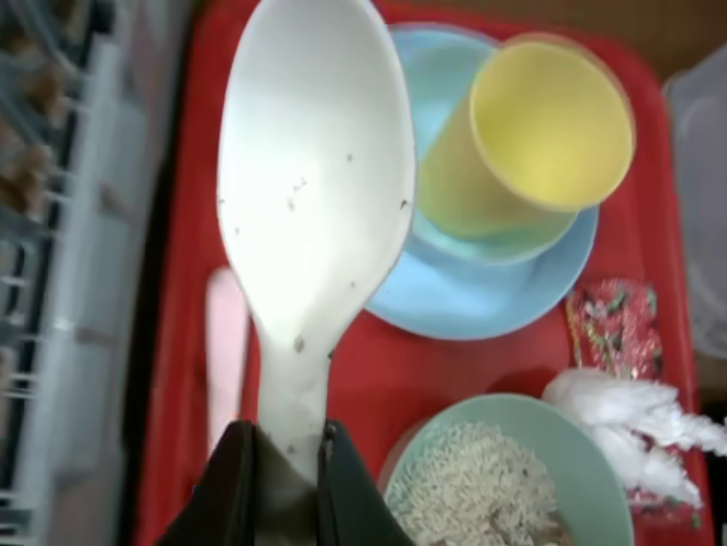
From the camera's view, the hand is located, with respect to the yellow cup, on the left.
In the image, the sideways direction toward the light blue plate located at <450, 298> for the gripper is right.
Toward the light blue plate located at <450, 298>, the yellow cup must move in the image in this vertical direction: down.
